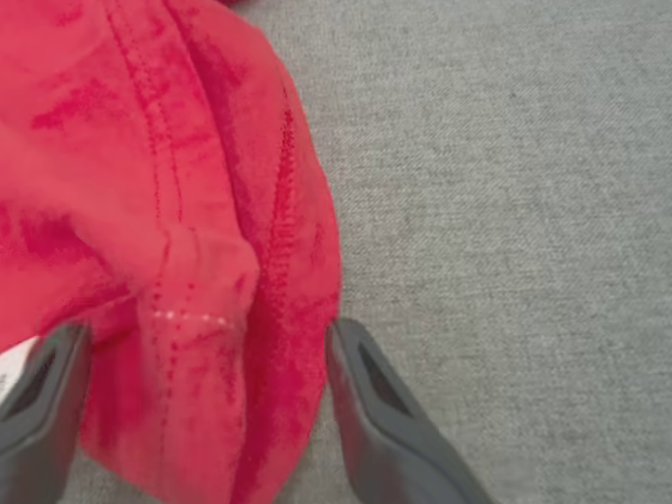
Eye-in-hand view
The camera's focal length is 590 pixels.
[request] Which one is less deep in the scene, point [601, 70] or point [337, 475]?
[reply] point [337, 475]
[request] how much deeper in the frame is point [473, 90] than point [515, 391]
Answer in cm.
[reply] 5.6
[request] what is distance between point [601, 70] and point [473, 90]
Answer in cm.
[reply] 3.5
